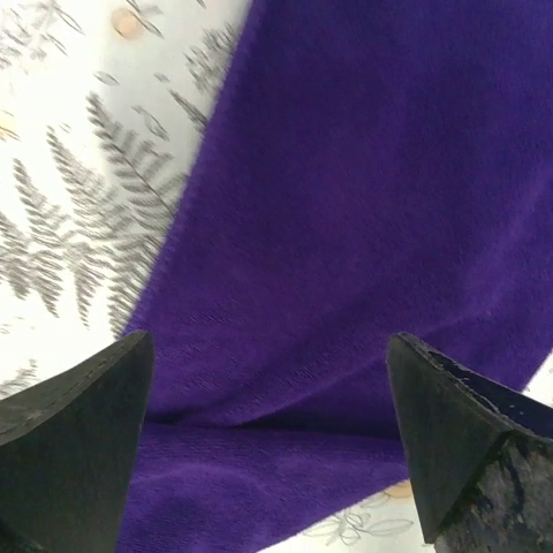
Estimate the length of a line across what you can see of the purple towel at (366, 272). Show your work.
Physical size ≈ 15.2 cm
Edge pixels: (182, 201), (551, 344)
Size in pixels = √((551 - 182)² + (344 - 201)²) = 396 px
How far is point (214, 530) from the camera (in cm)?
21.6
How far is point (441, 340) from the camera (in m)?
0.194
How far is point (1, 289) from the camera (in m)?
0.196
